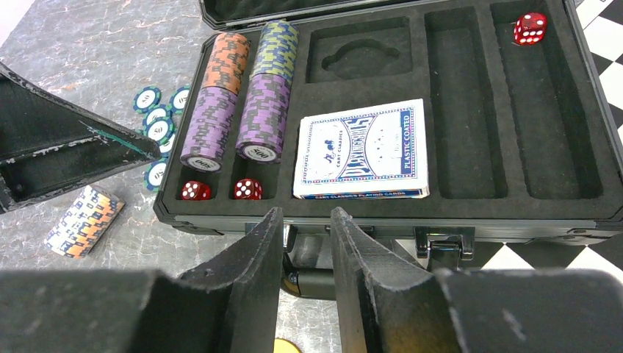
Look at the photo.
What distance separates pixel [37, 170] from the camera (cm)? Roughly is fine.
approximately 17 centimeters
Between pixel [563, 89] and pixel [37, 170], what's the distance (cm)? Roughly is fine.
approximately 34 centimeters
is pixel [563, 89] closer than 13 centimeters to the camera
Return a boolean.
false
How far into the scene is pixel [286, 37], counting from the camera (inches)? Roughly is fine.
approximately 11 inches
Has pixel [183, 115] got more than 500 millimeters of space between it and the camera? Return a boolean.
false
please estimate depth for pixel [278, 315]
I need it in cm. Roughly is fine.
approximately 26 centimeters
